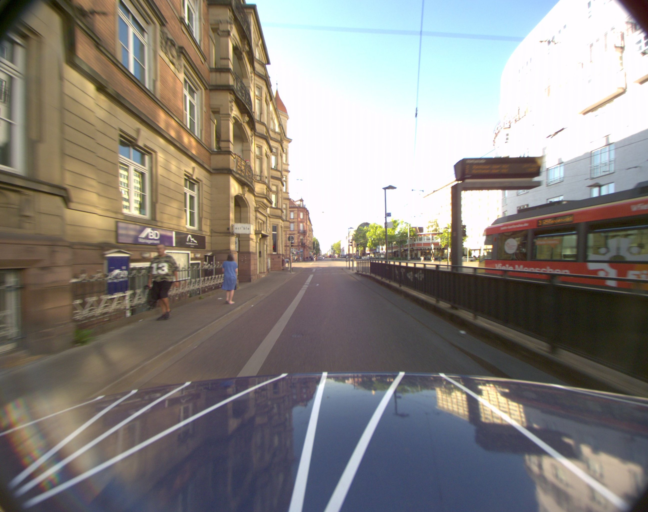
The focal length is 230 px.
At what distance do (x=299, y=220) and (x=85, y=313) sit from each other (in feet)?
219

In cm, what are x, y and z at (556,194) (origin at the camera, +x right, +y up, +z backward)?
(2002, 559, -1973)

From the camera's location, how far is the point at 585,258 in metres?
7.06

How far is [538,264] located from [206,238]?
13.6m

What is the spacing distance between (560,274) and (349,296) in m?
7.25

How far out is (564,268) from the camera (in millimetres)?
7671

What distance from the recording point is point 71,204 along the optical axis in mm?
4620

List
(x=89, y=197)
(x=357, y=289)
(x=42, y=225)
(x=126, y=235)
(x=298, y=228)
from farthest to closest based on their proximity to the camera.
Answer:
(x=298, y=228)
(x=357, y=289)
(x=126, y=235)
(x=89, y=197)
(x=42, y=225)

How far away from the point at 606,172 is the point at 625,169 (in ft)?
3.61

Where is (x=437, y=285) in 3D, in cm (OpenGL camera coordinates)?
(271, -64, -549)

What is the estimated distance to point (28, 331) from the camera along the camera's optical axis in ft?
10.7

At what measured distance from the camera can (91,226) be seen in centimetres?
519

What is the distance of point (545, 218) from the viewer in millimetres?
8427

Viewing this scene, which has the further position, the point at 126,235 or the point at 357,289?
the point at 357,289

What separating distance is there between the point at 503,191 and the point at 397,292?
4465mm

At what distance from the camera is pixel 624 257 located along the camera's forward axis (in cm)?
612

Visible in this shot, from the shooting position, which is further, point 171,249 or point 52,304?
point 171,249

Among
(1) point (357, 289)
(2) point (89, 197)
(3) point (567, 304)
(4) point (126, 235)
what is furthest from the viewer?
(1) point (357, 289)

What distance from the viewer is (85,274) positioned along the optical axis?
4913 millimetres

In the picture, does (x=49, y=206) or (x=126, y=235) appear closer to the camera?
(x=49, y=206)

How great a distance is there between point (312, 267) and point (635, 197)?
1094 inches

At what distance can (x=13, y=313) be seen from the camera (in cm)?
320

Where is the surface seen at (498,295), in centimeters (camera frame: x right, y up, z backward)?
(265, -56, -347)
